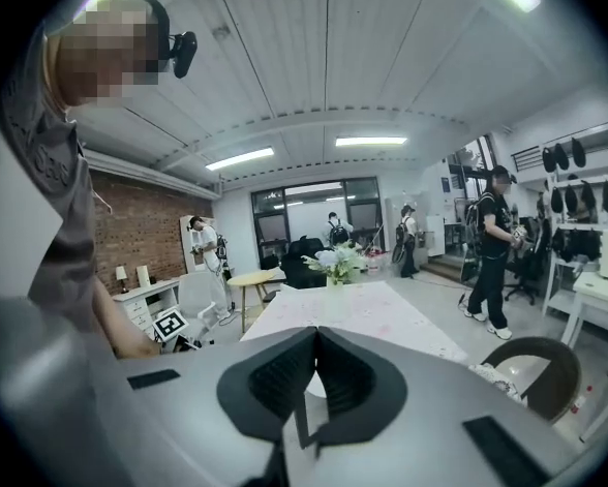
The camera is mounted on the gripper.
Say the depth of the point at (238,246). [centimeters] 420.1
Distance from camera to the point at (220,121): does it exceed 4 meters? No.
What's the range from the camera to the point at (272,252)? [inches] 175.1
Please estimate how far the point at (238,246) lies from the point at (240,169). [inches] 79.6
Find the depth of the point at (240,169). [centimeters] 346.5
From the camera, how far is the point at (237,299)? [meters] 3.073
